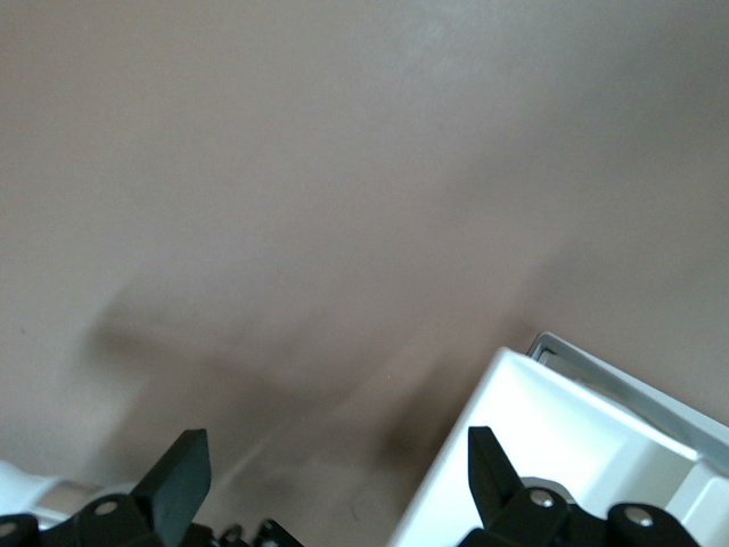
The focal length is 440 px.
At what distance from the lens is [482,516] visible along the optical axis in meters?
0.130

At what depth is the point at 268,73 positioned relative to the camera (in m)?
0.391

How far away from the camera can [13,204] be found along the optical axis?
405 mm

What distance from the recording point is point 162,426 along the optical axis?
0.444m

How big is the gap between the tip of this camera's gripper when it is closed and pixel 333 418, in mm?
297

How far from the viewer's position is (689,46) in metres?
0.396

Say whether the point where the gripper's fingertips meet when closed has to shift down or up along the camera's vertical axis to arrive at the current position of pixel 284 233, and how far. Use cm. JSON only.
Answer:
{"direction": "up", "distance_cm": 9.9}

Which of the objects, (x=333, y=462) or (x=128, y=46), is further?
(x=333, y=462)

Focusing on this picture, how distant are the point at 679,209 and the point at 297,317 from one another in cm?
38.3

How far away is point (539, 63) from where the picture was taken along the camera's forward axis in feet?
1.298

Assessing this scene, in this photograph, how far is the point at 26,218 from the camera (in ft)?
1.336

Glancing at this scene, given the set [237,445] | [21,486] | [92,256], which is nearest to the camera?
[21,486]

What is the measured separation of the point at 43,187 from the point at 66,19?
5.81 inches

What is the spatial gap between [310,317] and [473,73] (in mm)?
271

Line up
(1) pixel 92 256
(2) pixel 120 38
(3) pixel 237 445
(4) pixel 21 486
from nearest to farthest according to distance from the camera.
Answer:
(4) pixel 21 486
(2) pixel 120 38
(1) pixel 92 256
(3) pixel 237 445

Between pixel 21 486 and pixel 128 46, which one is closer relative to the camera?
pixel 21 486

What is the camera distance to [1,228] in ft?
1.339

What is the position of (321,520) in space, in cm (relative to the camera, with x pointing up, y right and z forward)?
(-26.0, -4.8, 46.5)

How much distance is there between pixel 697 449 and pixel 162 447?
1.477 ft

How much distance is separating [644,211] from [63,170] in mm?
547

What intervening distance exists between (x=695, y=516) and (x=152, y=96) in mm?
495

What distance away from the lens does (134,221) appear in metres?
0.410

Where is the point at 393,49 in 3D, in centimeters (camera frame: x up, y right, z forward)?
(20.1, 2.4, 39.1)

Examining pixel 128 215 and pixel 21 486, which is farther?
pixel 128 215

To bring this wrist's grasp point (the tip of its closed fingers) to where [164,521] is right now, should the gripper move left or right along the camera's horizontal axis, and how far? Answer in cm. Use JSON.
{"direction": "left", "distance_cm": 4.3}

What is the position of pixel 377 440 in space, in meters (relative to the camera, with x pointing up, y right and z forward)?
(-0.170, 0.011, 0.453)

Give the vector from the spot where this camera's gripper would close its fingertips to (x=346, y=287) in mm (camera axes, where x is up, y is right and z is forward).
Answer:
(48, -9, 262)
